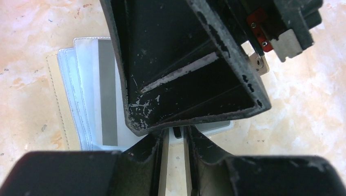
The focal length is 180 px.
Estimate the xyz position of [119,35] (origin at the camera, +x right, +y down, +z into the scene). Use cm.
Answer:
(-2.2, -2.4, 6.8)

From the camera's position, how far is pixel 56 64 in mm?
155

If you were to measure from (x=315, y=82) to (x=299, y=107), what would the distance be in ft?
0.128

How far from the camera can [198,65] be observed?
0.215 ft

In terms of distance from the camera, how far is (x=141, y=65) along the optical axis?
7.7cm

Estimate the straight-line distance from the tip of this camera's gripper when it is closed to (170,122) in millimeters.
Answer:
63

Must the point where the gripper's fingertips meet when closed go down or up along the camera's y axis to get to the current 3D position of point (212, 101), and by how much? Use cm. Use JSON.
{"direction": "up", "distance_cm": 1.8}

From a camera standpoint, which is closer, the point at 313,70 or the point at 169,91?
the point at 169,91

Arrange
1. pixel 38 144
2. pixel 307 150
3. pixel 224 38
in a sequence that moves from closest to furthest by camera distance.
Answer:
1. pixel 224 38
2. pixel 38 144
3. pixel 307 150

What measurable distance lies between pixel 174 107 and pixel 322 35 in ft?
0.776

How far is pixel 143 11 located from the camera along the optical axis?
63 millimetres

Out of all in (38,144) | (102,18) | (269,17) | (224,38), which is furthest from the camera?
(102,18)

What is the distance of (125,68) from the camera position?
3.09 inches

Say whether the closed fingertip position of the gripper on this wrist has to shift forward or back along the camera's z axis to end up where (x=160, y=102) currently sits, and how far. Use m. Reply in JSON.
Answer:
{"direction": "back", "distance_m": 0.065}

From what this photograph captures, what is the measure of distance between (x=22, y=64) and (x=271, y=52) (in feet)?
0.802

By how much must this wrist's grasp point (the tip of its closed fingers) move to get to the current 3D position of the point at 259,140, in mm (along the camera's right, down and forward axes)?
(87, 25, 32)

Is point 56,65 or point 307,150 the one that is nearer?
point 56,65

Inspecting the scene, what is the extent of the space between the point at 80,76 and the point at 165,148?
0.327 ft

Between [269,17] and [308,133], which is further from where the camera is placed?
[308,133]

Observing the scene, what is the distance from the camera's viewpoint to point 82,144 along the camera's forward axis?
149mm

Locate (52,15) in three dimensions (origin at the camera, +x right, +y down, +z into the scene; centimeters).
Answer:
(-11.3, -7.6, 15.9)

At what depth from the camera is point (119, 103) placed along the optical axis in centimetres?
14.5

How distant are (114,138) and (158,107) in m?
0.080

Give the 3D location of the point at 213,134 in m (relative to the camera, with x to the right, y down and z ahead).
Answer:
(0.037, 0.036, 0.174)

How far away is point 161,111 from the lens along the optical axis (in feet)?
0.286

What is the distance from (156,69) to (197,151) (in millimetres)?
40

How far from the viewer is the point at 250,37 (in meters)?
0.080
